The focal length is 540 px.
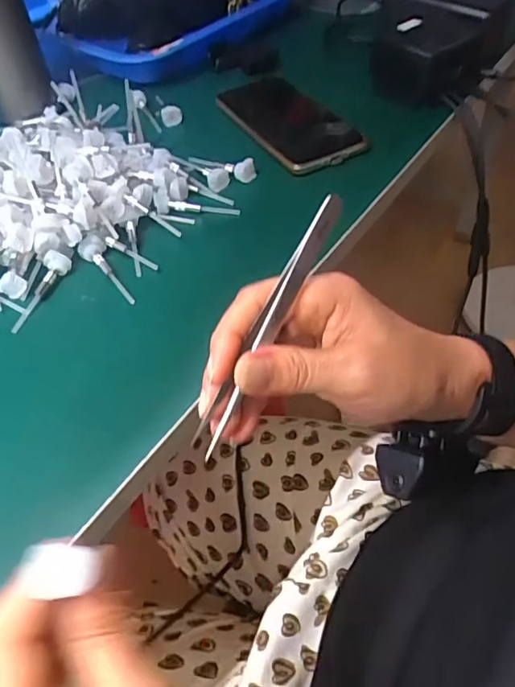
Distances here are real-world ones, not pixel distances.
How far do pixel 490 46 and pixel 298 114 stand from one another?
282 mm

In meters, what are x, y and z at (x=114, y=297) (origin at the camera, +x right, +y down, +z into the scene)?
(-0.098, -0.032, 0.374)

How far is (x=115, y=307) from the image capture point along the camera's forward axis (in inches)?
14.56

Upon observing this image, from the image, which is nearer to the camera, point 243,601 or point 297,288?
point 297,288

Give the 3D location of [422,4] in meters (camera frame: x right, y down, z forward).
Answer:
(0.154, -0.316, 0.506)

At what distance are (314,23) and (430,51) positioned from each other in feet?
0.755

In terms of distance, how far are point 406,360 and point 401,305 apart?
1567mm

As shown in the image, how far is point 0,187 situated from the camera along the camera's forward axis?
0.387m

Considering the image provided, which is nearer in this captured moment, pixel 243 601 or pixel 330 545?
pixel 330 545

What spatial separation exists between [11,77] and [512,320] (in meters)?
1.117

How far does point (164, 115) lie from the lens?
508 millimetres

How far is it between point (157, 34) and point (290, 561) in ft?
1.985

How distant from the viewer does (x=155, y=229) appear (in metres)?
0.410

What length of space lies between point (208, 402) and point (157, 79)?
0.448 metres

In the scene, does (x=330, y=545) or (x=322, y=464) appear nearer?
(x=330, y=545)

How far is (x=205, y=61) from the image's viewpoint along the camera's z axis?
56.8cm

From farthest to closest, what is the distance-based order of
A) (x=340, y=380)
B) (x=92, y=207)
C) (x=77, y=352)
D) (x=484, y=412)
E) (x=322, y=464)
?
(x=322, y=464)
(x=92, y=207)
(x=77, y=352)
(x=484, y=412)
(x=340, y=380)

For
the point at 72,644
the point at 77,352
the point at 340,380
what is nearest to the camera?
the point at 72,644

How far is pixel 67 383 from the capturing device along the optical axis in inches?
13.60

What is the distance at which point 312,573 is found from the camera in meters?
0.437

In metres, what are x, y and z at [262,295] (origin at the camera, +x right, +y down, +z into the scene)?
(0.002, -0.022, 0.254)

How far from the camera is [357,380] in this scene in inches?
9.57

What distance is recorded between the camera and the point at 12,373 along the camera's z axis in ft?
1.128
